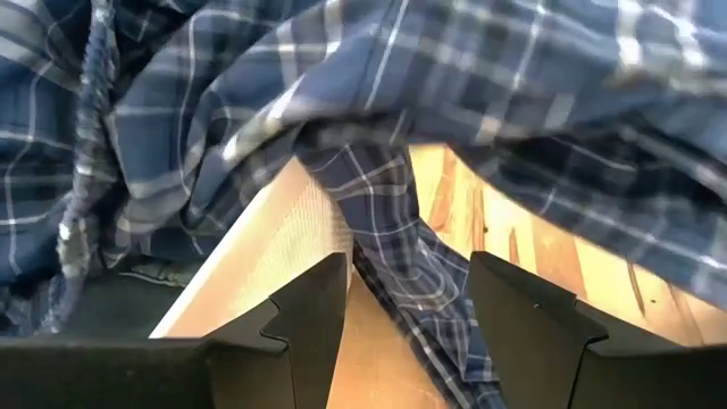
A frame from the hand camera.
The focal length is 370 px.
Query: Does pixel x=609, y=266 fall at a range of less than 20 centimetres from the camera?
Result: No.
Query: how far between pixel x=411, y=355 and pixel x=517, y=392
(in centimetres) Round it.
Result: About 27 centimetres.
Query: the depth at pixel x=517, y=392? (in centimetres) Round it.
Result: Its depth is about 8 centimetres.
